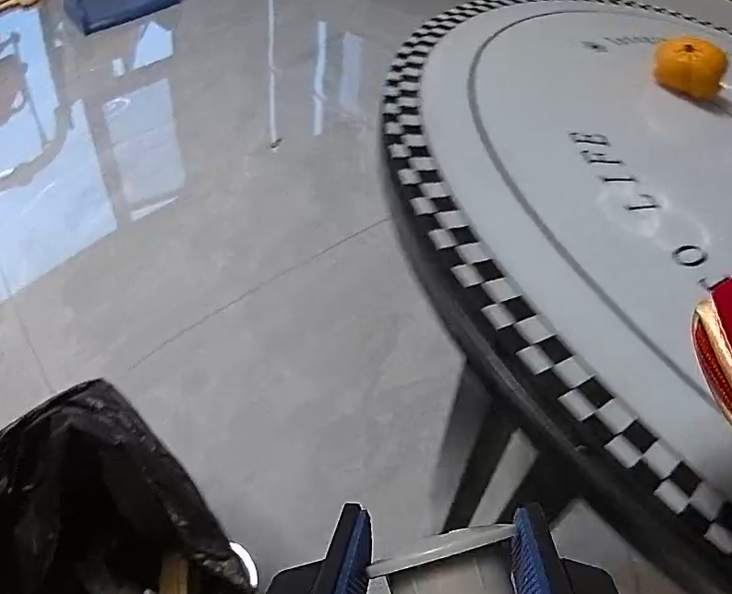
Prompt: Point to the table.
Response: (627, 197)

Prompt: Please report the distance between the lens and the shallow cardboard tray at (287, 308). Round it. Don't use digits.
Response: Not found

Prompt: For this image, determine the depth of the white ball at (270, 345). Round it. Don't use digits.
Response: No white ball in view

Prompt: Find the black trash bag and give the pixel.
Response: (73, 539)

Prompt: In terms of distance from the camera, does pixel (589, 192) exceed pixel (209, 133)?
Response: No

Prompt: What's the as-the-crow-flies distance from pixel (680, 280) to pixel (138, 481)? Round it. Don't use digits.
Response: Thirty-seven centimetres

